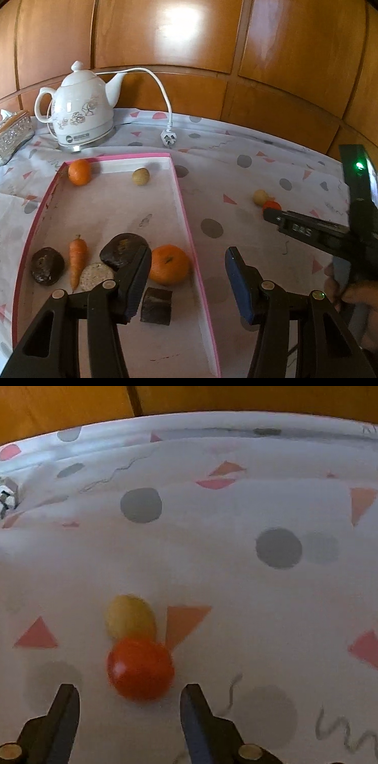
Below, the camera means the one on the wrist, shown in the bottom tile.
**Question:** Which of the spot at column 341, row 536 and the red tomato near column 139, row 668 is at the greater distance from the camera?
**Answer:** The spot at column 341, row 536

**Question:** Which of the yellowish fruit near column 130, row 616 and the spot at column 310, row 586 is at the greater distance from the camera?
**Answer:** The spot at column 310, row 586

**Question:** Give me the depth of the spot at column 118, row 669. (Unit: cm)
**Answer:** 12.5 cm

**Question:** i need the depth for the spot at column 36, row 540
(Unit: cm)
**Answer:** 21.4 cm

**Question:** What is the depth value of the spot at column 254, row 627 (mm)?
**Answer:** 159 mm

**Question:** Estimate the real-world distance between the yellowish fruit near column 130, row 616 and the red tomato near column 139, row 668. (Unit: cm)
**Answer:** 3.0 cm

